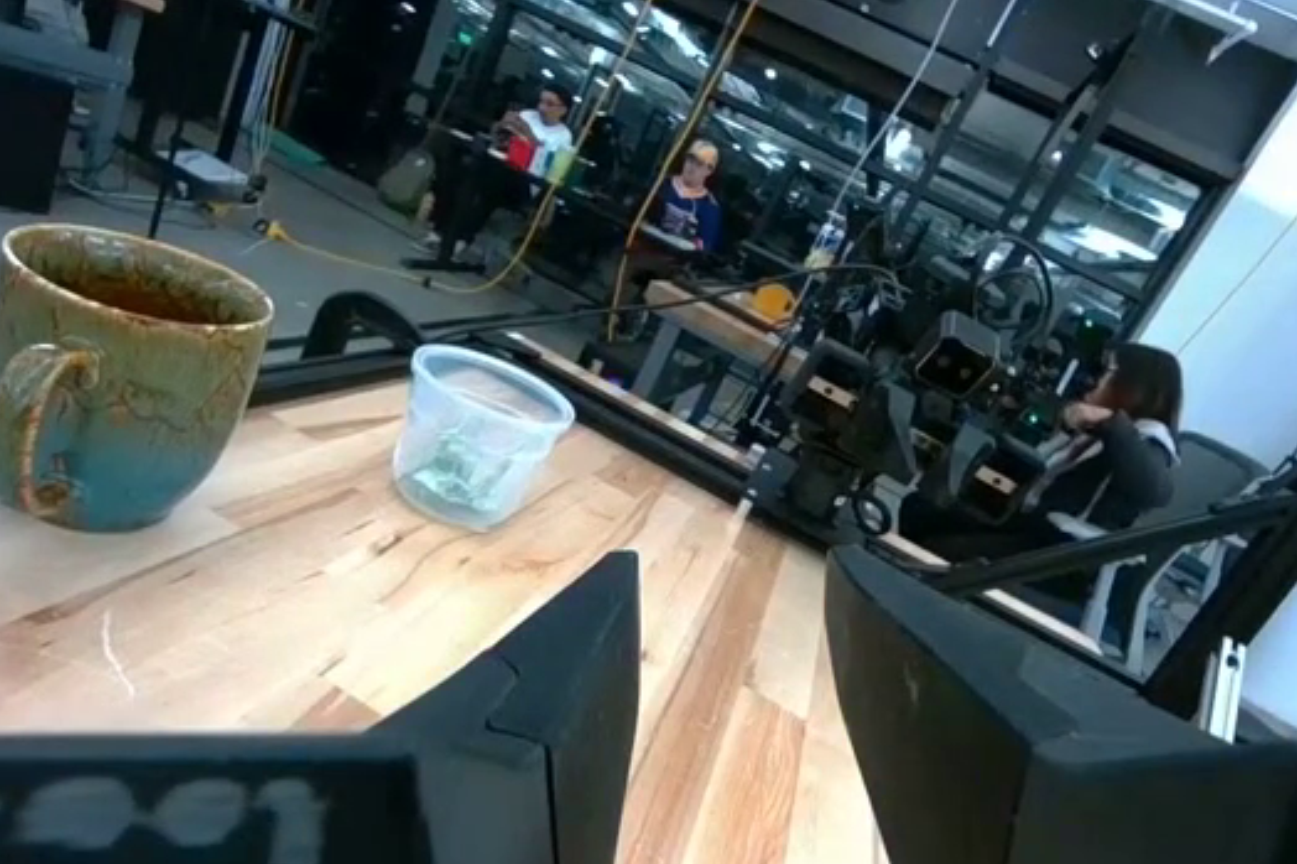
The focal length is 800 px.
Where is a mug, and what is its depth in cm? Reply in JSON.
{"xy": [127, 325], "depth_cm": 30.1}
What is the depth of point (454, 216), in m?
4.520
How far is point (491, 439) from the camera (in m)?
0.477
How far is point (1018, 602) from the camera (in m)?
0.833
